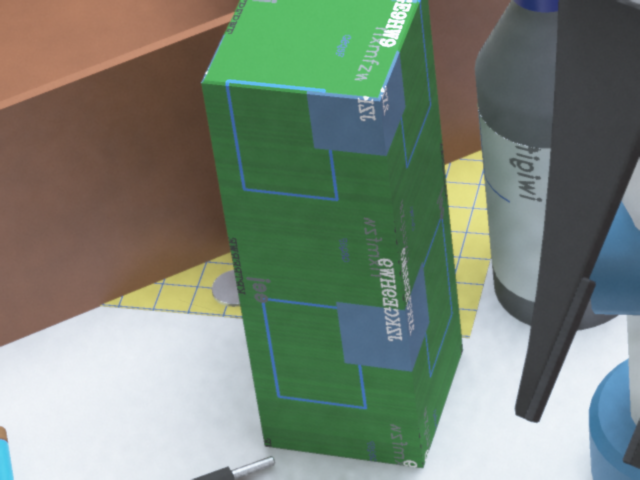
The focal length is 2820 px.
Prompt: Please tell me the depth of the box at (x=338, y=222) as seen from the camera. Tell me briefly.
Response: Around 102.1 cm.

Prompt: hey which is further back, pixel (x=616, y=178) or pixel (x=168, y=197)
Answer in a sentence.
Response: That would be pixel (x=168, y=197).

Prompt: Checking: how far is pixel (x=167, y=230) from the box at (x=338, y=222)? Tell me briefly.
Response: Around 17.5 cm, point to point.

